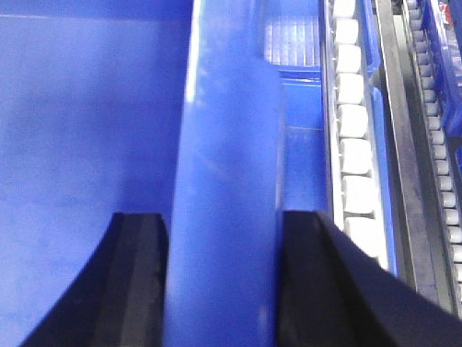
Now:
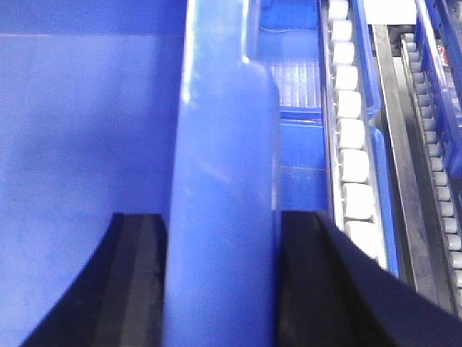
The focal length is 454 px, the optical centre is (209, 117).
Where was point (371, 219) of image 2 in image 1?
[368, 174]
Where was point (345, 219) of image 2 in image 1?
[342, 174]
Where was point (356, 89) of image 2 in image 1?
[356, 44]
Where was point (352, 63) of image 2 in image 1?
[353, 17]
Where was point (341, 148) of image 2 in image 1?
[340, 104]
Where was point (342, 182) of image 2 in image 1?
[340, 138]
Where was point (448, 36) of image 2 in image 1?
out of view
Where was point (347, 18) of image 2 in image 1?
out of view
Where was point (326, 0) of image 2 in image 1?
out of view
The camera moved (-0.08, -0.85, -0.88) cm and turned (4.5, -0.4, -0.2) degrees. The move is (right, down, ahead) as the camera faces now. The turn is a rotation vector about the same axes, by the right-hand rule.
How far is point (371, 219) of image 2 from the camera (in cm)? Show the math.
In image 1: (368, 174)
Lens distortion: small
Corrected for the turn = (368, 174) rotated by (-4.5, 0.4, 0.2) degrees = (373, 211)
Parallax in y = 211 - 219 = -8 px, too small to triangulate
Depth by eye ≈ 40.7 cm
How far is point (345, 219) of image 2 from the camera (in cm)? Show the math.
In image 1: (342, 174)
Lens distortion: small
Corrected for the turn = (342, 174) rotated by (-4.5, 0.4, 0.2) degrees = (347, 211)
Parallax in y = 211 - 219 = -8 px, too small to triangulate
Depth by eye ≈ 40.8 cm
